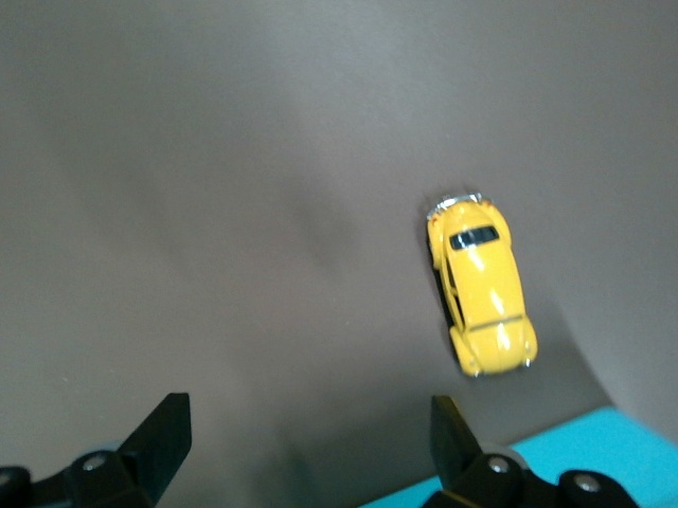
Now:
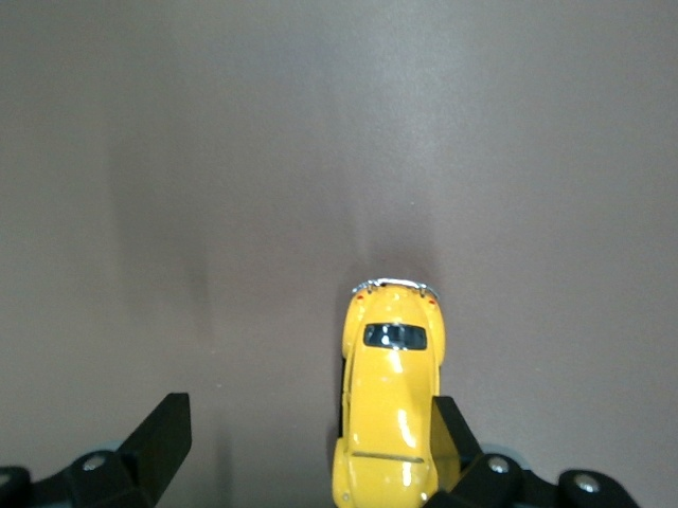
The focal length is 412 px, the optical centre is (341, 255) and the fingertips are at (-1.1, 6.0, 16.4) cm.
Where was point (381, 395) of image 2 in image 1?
[479, 280]
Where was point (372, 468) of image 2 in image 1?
[486, 335]
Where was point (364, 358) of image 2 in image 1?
[457, 260]
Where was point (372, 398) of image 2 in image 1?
[473, 285]
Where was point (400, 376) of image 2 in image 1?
[488, 263]
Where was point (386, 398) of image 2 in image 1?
[483, 281]
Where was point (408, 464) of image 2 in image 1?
[512, 322]
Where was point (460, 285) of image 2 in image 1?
[505, 186]
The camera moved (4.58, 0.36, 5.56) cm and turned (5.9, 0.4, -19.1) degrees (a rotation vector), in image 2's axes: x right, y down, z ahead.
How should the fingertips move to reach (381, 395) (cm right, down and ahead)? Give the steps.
Match in image 1: (479, 280)
Lens distortion: small
With the camera's turn undone = (479, 280) rotated by (-5.9, -0.4, 19.1) degrees = (455, 366)
Shift in x = 455 - 381 = 74 px
Pixels from centre = 455 - 341 = 114 px
Depth = (focal length * move right - pixels from centre * move ahead) / shift = (412 * 4.58 - 114 * 5.56) / 74 = (1886.96 - 633.84) / 74 = 1253.12 / 74 = 16.9 cm
Right of the camera = (x - centre x) * depth / focal length = (381 - 341) * 16.9 / 412 = 1.6 cm
Down from the camera = (y - centre y) * depth / focal length = (395 - 255) * 16.9 / 412 = 5.7 cm
Offset = (right, down, depth) - fingertips = (1.6, 5.7, 16.9) - (-1.1, 6.0, 16.4) = (2.7, -0.3, 0.5) cm
Between the fingers? maybe
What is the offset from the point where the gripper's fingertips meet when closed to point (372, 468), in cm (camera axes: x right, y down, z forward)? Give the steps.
Match in image 1: (486, 335)
Lens distortion: small
With the camera's turn undone = (486, 335) rotated by (-5.9, -0.4, 19.1) degrees = (445, 424)
Shift in x = 445 - 372 = 73 px
Pixels from centre = 445 - 341 = 104 px
Depth = (focal length * move right - pixels from centre * move ahead) / shift = (412 * 4.58 - 104 * 5.56) / 73 = (1886.96 - 578.24) / 73 = 1308.72 / 73 = 17.9 cm
Right of the camera ≈ 1.4 cm
Down from the camera ≈ 9.4 cm
Offset = (right, down, depth) - fingertips = (1.4, 9.4, 17.9) - (-1.1, 6.0, 16.4) = (2.5, 3.4, 1.5) cm
Between the fingers? no
